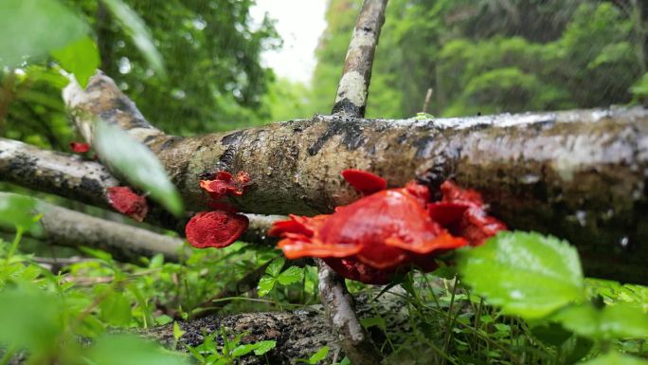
1. the depth at the fallen log at pixel x=466, y=151?
A: 34.4 cm
B: 17.7 cm
A: 34.4 cm
2. What's the distance from my viewpoint to pixel x=401, y=230?
A: 4.5 cm
B: 15.8 cm
C: 29.8 cm
D: 8.4 cm
C: 29.8 cm
3. What's the camera's distance to the green leaf at pixel x=524, y=273?
A: 8.2 cm
B: 14.5 cm
C: 25.5 cm
C: 25.5 cm
4. Please identify which of pixel x=346, y=225 and pixel x=342, y=155 is nearest the camera.
A: pixel x=346, y=225
B: pixel x=342, y=155
A: pixel x=346, y=225
5. So how far away from us is pixel x=600, y=262 in this picture?
A: 32.6 cm
B: 16.8 cm
A: 32.6 cm
6. Q: distance between the green leaf at pixel x=524, y=273 and the fallen log at pixel x=466, y=151?
A: 5.8 cm
B: 10.7 cm
B: 10.7 cm
7. In the actual world, pixel x=342, y=155 is how far from pixel x=346, y=225?
A: 7.6 cm
B: 11.1 cm
C: 16.3 cm
B: 11.1 cm
